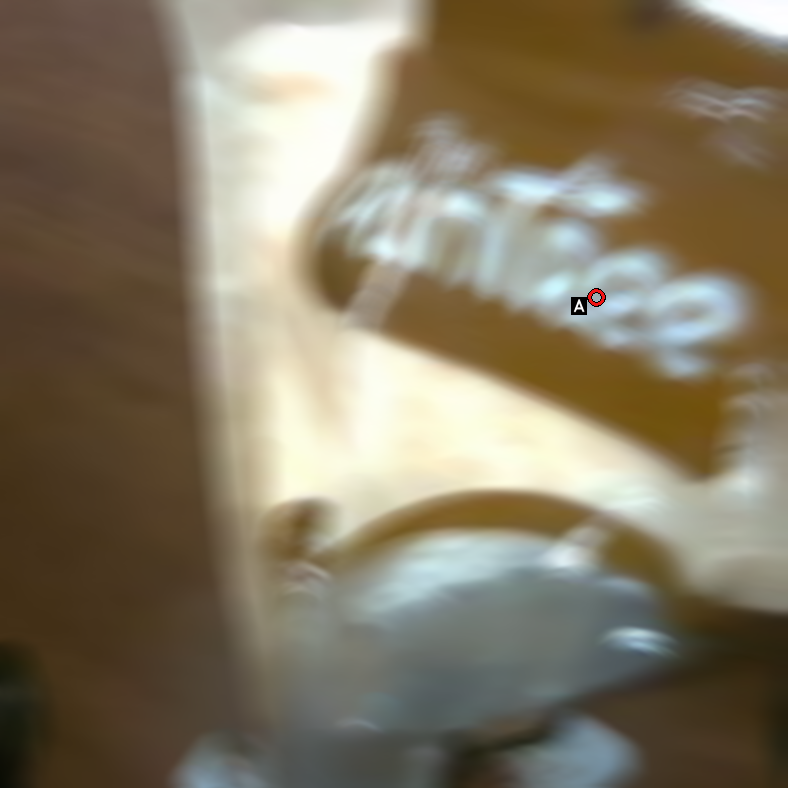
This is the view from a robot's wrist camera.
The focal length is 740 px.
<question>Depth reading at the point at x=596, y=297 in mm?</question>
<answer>77 mm</answer>
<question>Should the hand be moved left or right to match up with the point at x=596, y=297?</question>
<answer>right</answer>
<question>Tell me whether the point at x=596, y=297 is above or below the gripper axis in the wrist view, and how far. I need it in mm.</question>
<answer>50 mm up</answer>
